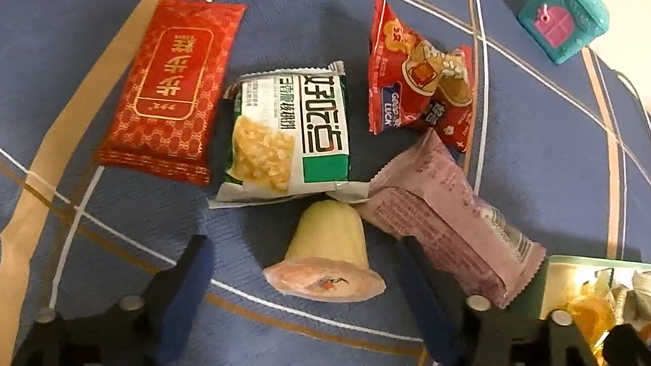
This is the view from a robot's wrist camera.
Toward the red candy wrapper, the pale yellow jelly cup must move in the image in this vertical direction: up.
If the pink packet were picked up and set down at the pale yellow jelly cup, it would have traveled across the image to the left.
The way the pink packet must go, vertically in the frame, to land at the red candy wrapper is up.
